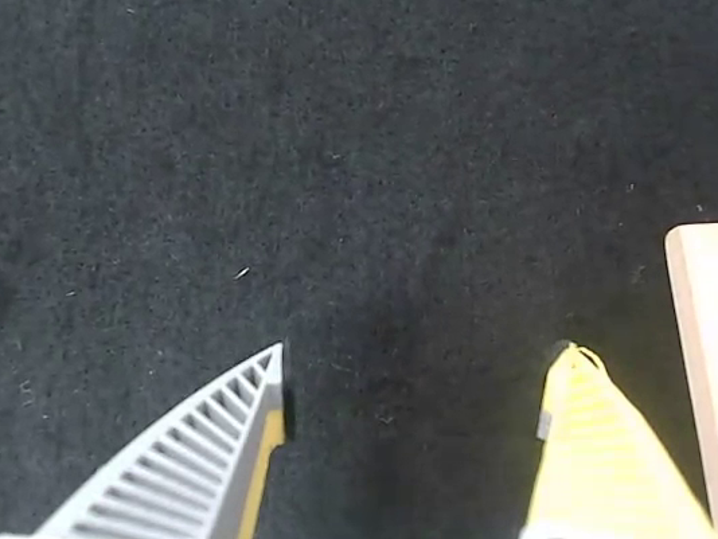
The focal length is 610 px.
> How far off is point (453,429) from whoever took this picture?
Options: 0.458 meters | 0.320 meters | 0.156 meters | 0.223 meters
0.156 meters
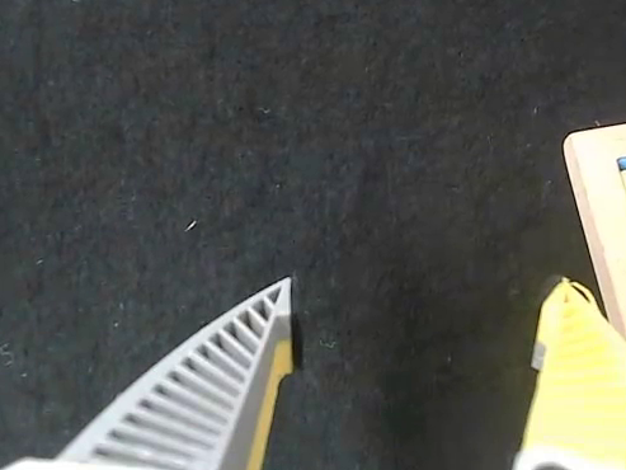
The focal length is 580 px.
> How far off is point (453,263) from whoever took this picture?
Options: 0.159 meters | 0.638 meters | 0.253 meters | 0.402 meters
0.159 meters
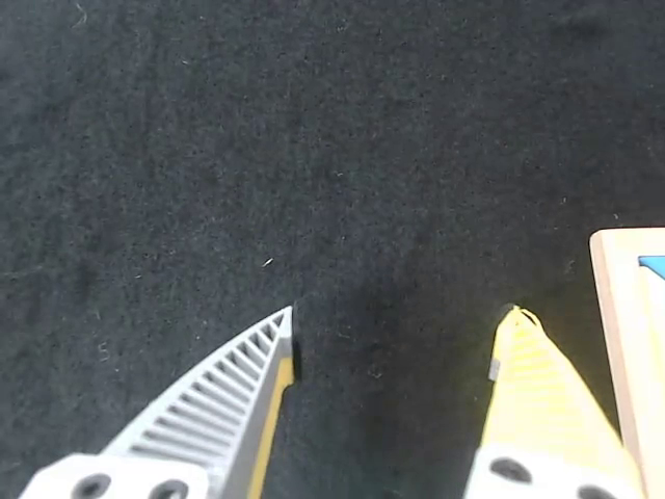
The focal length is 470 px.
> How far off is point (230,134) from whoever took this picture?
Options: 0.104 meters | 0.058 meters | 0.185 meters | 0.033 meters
0.185 meters
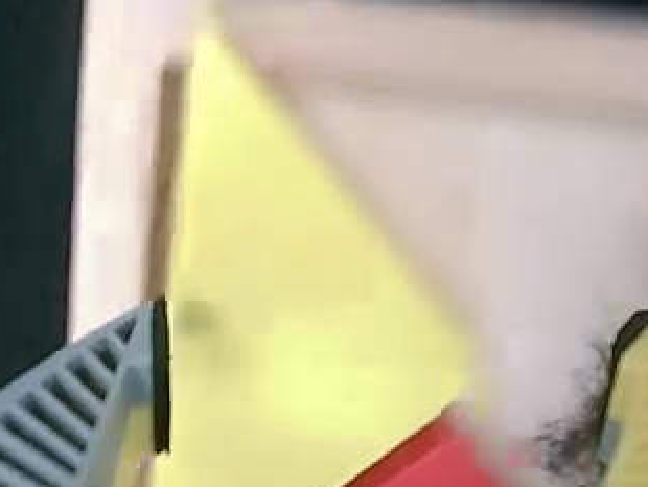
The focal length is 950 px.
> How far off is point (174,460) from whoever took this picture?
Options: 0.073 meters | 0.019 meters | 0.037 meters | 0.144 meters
0.144 meters
